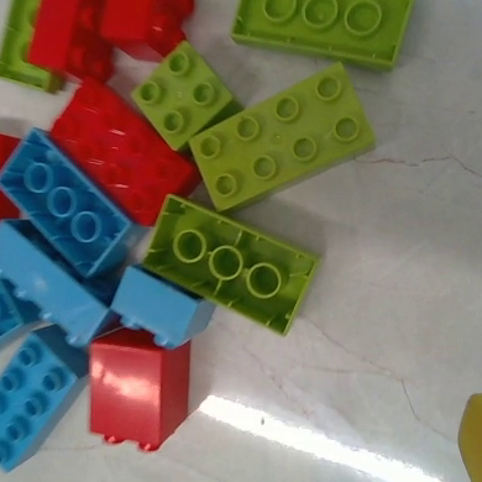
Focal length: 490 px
[request] The lime green brick seen at x=219, y=258 within 68 millimetres of the fingers' ends?
[reply] no
[request] For this image, determine the depth of the blue brick seen at x=79, y=219. Reply in plain English.
[reply] Depth: 205 millimetres.
[request] Gripper needs to go left or right to reach the blue brick seen at x=79, y=219? Reply in plain English.
[reply] left
